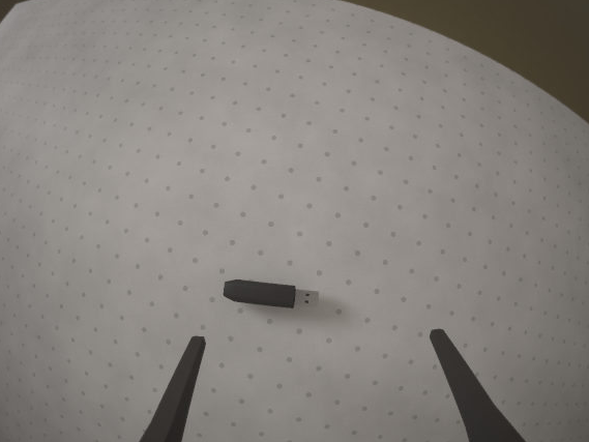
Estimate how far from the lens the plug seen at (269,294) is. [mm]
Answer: 144 millimetres.
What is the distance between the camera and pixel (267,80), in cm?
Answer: 18.5 centimetres.
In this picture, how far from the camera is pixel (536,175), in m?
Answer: 0.173 metres.
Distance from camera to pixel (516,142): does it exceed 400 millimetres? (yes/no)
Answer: No.
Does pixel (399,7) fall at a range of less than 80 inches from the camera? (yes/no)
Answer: Yes.
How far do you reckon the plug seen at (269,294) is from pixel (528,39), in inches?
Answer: 85.6 inches.
